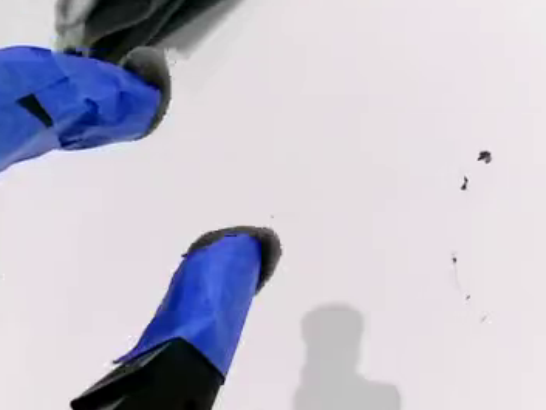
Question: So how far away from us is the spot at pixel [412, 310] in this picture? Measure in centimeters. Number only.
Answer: 16.0

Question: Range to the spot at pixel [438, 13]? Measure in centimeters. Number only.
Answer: 17.8

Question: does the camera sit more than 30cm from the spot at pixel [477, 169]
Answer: No.

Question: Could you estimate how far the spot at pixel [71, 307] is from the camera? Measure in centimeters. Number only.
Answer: 23.0

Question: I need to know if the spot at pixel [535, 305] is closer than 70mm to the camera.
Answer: No.

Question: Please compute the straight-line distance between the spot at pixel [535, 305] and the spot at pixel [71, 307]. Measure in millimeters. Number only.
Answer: 147

